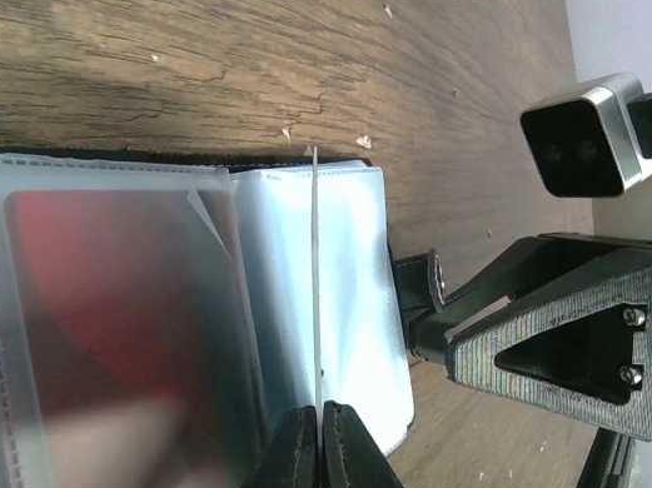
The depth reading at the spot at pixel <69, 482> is 7.8 cm.
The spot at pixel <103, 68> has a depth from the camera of 10.7 cm.
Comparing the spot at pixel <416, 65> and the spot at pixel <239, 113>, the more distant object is the spot at pixel <416, 65>.
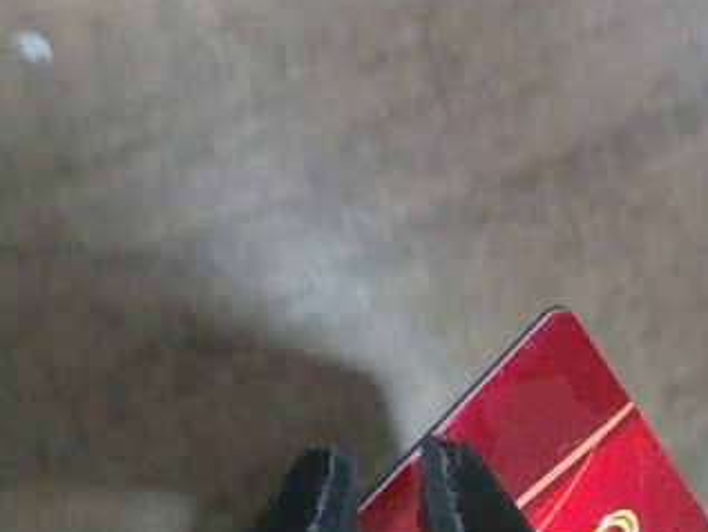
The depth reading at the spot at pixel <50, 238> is 8.2 cm.
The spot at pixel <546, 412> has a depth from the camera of 11.1 cm.
